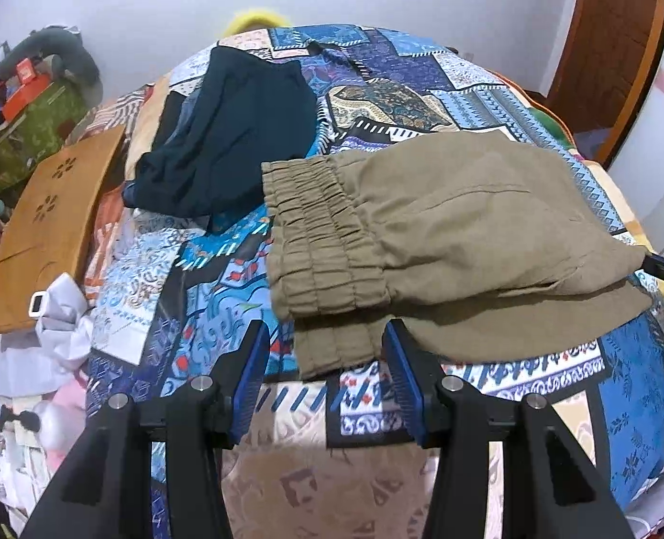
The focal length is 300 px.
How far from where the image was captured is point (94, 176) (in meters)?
0.42

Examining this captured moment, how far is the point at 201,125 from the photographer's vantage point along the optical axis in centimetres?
33.9

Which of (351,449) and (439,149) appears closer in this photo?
(351,449)

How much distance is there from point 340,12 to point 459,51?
2.640ft

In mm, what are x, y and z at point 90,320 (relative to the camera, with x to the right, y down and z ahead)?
(-342, 78, 309)

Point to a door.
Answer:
[612,31]

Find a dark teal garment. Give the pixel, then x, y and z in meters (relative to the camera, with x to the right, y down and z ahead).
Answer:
[239, 136], at (-0.128, -0.183, 0.364)

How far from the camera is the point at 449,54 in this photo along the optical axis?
1.702 feet

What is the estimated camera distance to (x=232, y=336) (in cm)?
19.0

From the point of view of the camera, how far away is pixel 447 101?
0.47m

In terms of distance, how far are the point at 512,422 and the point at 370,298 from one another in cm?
7.9

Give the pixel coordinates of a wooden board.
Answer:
(52, 222)

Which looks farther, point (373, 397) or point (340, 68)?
point (340, 68)

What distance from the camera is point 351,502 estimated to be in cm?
9.9

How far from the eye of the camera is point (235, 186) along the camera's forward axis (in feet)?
1.09

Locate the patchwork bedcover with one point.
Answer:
(210,289)

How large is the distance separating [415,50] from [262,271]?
26.14 inches

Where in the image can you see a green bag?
[33,132]

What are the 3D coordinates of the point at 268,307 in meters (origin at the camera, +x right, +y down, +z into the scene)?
(-0.042, 0.026, 0.190)

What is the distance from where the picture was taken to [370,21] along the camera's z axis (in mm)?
1103

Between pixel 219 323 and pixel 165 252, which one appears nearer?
pixel 219 323

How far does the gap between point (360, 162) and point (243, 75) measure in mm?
366
